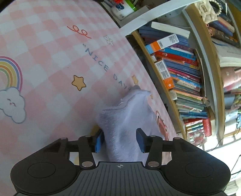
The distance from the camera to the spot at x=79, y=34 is 18.6 cm.
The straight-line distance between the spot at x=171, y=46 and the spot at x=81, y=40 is 40.7 cm.
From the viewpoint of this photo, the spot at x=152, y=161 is 6.2 cm away.
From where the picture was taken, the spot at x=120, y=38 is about 34.0 cm away.
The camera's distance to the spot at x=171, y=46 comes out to 41.9 cm.
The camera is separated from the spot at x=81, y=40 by 18.5 cm.
